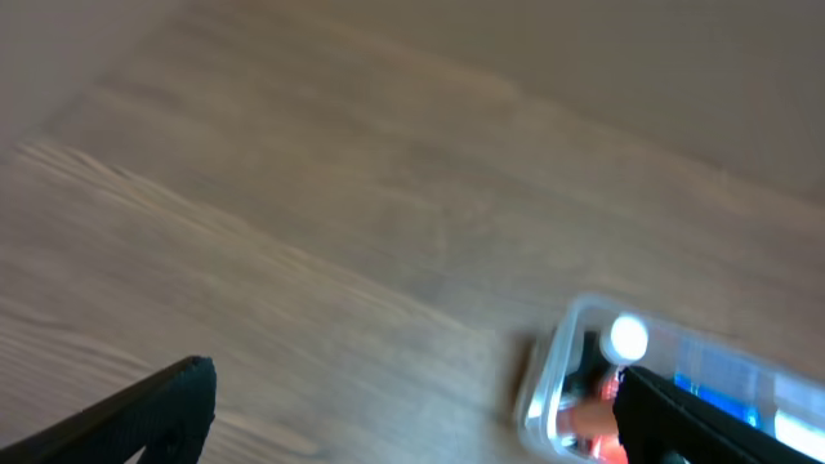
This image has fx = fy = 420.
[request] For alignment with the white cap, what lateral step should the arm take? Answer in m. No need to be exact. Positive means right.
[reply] 0.16
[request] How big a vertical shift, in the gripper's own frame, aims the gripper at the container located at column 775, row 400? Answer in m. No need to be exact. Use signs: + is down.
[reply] 0.23
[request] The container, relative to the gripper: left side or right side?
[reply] right
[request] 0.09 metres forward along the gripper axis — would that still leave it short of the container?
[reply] Yes.
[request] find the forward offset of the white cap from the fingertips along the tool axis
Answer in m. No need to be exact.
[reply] 0.18
